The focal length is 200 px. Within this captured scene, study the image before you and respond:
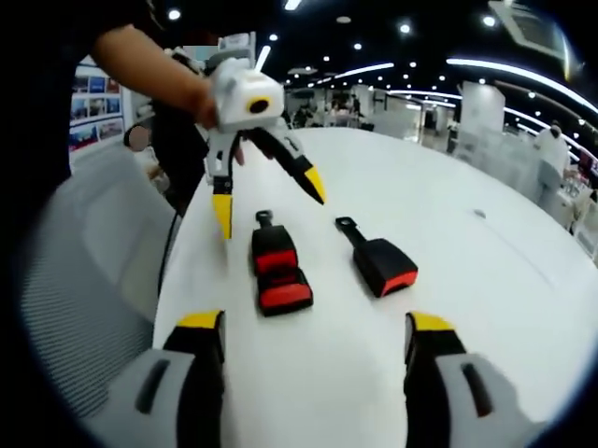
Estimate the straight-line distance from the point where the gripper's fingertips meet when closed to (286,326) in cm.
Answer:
5.4

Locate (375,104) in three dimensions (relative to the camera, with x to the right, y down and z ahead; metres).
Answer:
(2.026, -3.635, 4.616)

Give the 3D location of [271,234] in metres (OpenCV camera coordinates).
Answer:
(-0.040, 0.006, 0.233)

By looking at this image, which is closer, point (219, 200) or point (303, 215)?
point (219, 200)

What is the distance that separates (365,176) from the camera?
48.7cm

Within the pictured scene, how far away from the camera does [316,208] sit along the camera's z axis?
1.135ft

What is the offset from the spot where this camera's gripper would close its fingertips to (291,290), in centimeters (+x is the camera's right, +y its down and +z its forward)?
(-1.6, -0.8, 4.3)

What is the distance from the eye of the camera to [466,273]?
19.8cm

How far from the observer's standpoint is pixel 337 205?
0.354 metres

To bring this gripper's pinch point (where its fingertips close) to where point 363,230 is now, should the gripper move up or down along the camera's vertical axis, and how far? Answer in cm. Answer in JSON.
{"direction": "up", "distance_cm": 6.1}

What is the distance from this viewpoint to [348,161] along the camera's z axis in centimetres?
60.5

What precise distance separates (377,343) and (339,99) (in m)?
6.154

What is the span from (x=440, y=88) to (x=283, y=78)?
183.96 inches

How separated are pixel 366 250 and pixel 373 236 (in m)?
0.071

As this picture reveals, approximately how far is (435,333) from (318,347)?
0.097m

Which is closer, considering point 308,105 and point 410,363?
point 410,363

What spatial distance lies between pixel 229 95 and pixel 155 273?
244 millimetres

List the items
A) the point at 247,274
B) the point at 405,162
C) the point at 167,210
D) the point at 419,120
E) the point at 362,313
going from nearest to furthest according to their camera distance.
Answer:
the point at 362,313, the point at 247,274, the point at 167,210, the point at 405,162, the point at 419,120

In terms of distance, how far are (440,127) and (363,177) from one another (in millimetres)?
5657

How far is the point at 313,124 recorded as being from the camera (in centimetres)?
504.0

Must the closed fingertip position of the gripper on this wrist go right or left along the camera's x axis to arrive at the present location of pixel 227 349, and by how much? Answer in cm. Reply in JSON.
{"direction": "left", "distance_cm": 7.3}

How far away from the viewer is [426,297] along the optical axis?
0.180 m

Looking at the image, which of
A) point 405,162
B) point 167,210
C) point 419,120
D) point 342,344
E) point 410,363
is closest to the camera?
point 410,363

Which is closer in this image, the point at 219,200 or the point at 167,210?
the point at 219,200

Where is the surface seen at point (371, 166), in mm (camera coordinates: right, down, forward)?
(204, -193, 562)

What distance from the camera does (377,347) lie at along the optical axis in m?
0.142

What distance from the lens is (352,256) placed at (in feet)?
0.772
